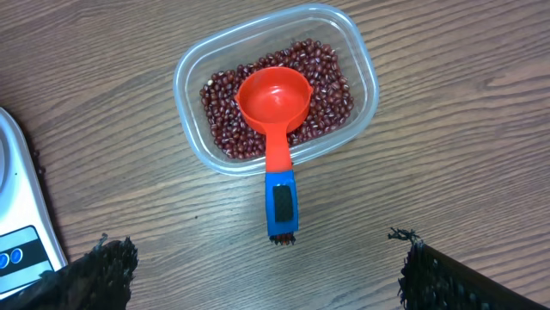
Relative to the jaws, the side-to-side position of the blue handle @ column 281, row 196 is 0.6 cm right.
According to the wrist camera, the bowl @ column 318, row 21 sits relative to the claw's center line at 7.5 cm up.
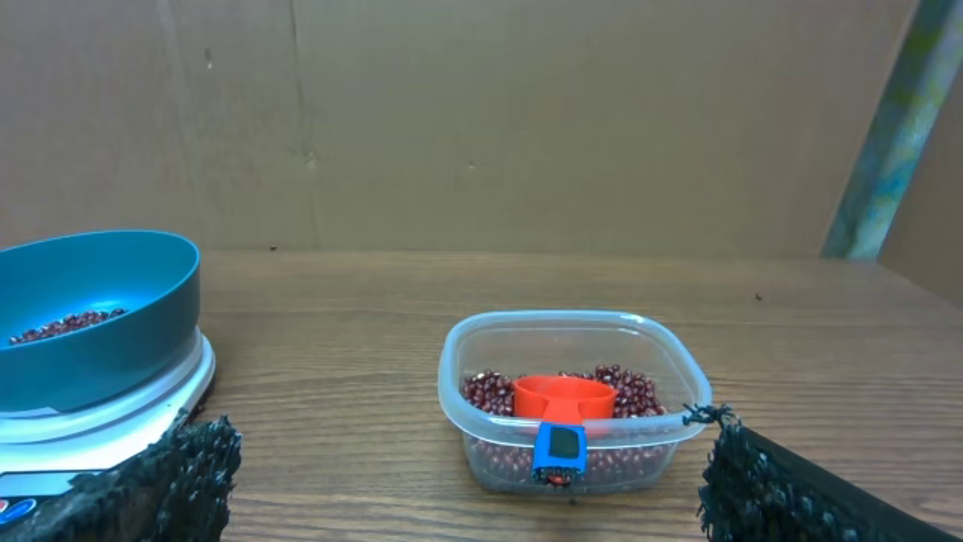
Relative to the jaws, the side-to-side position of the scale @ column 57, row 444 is 25.8 cm left.
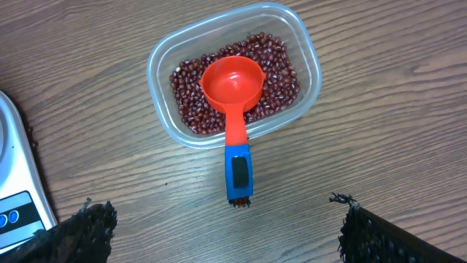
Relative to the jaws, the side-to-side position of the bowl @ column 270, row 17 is 3.7 cm right.
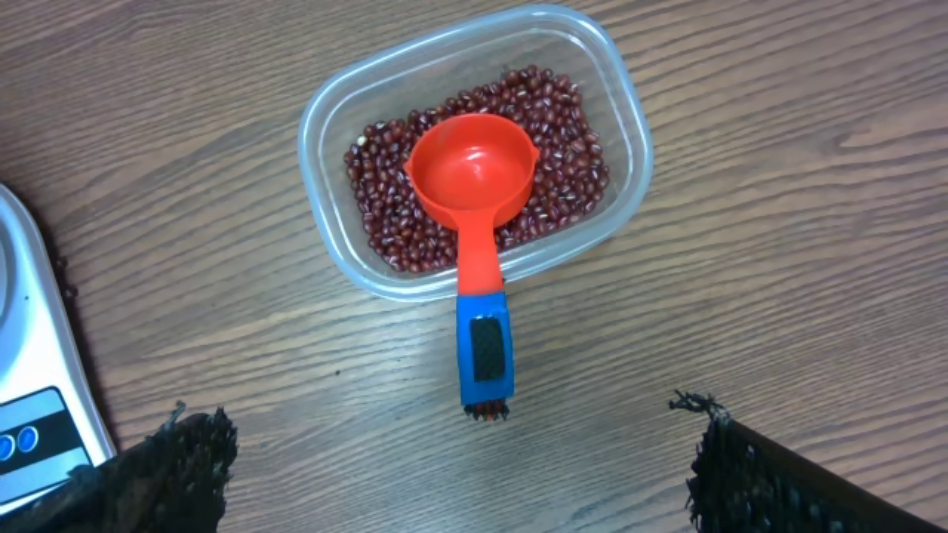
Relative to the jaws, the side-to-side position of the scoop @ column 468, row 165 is 0.2 cm left.
